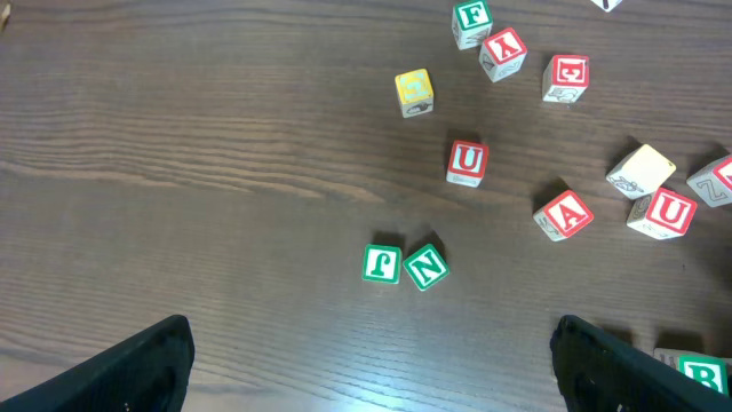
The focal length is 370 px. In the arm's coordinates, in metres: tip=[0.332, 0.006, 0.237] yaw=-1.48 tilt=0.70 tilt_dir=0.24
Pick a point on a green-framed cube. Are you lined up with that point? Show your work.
Green-framed cube: pixel (705, 367)
Where the gripper would land, going straight down: (401, 307)
Offset right in the image: about 0.219 m
Offset up in the image: about -0.038 m
Image right, in the arm's axes = (cos(yaw), sin(yaw)) = (cos(-1.48), sin(-1.48)) = (0.091, -0.996)
Image up, in the arm's axes = (-sin(yaw), cos(yaw)) = (0.996, 0.091)
Move = offset right * image right + offset up * image up = 0.219 * (0.091, -0.996) + (-0.038) * (0.996, 0.091) = (-0.018, -0.222) m
New position = tip + move = (0.332, 0.006) + (-0.018, -0.222) = (0.314, -0.216) m
Distance to move = sqrt((-0.018)^2 + (-0.222)^2) = 0.223 m
Lined up (within 0.02 m)? 0.223 >= 0.02, so no
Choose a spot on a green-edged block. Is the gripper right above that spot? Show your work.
Green-edged block: pixel (426, 267)
Where the gripper would land, going straight down: (401, 307)
Offset right in the image: about 0.022 m
Offset up in the image: about 0.034 m
Image right, in the arm's axes = (cos(yaw), sin(yaw)) = (cos(-1.48), sin(-1.48)) = (0.091, -0.996)
Image up, in the arm's axes = (-sin(yaw), cos(yaw)) = (0.996, 0.091)
Move = offset right * image right + offset up * image up = 0.022 * (0.091, -0.996) + 0.034 * (0.996, 0.091) = (0.036, -0.019) m
New position = tip + move = (0.332, 0.006) + (0.036, -0.019) = (0.368, -0.013) m
Distance to move = sqrt(0.036^2 + (-0.019)^2) = 0.041 m
Lined up (within 0.02 m)? 0.041 >= 0.02, so no
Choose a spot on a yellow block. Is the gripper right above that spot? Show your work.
Yellow block: pixel (413, 81)
Where the gripper would land, going straight down: (401, 307)
Offset right in the image: about 0.015 m
Offset up in the image: about 0.204 m
Image right, in the arm's axes = (cos(yaw), sin(yaw)) = (cos(-1.48), sin(-1.48)) = (0.091, -0.996)
Image up, in the arm's axes = (-sin(yaw), cos(yaw)) = (0.996, 0.091)
Move = offset right * image right + offset up * image up = 0.015 * (0.091, -0.996) + 0.204 * (0.996, 0.091) = (0.205, 0.004) m
New position = tip + move = (0.332, 0.006) + (0.205, 0.004) = (0.537, 0.010) m
Distance to move = sqrt(0.205^2 + 0.004^2) = 0.205 m
Lined up (within 0.02 m)? 0.205 >= 0.02, so no
